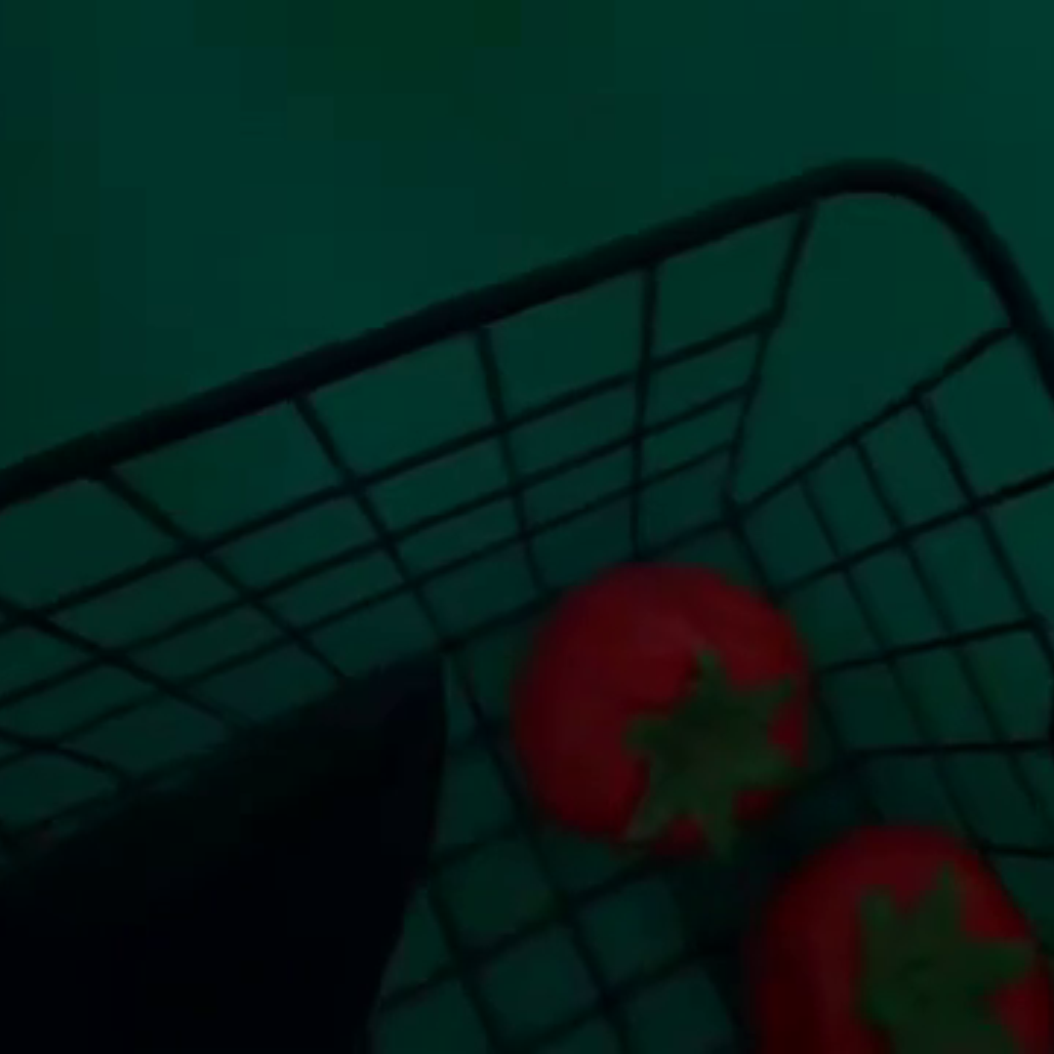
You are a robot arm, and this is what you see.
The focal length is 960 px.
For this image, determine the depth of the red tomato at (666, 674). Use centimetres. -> 20
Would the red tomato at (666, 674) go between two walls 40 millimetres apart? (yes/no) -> no
